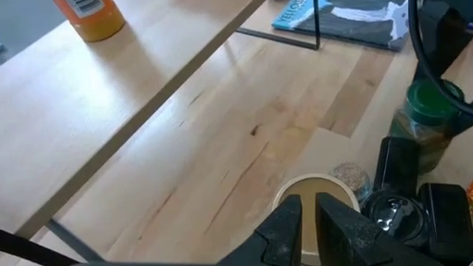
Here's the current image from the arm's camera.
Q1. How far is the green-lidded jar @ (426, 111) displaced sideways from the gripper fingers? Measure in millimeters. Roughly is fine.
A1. right by 108 mm

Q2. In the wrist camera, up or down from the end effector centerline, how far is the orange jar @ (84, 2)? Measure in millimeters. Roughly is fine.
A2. up by 93 mm

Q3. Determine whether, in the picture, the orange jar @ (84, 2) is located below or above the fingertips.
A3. above

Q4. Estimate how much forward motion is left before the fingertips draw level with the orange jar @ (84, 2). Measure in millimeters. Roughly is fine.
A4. 202 mm

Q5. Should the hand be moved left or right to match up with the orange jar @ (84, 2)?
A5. left

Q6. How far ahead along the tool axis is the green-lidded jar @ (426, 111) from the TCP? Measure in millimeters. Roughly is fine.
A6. 139 mm

